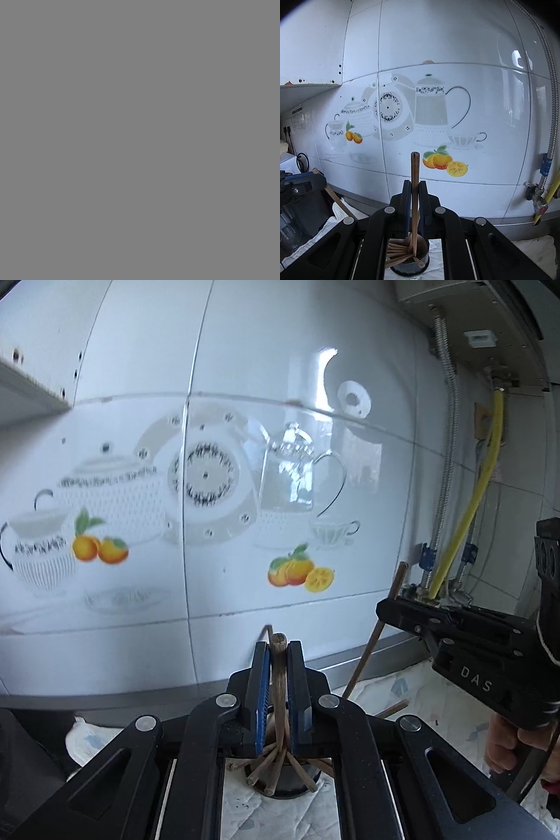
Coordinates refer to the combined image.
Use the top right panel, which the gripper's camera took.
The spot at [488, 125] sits 23 cm from the camera.
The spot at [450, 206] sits 30 cm from the camera.
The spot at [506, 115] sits 22 cm from the camera.
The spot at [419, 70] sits 24 cm from the camera.
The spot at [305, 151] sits 45 cm from the camera.
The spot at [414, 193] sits 11 cm from the camera.
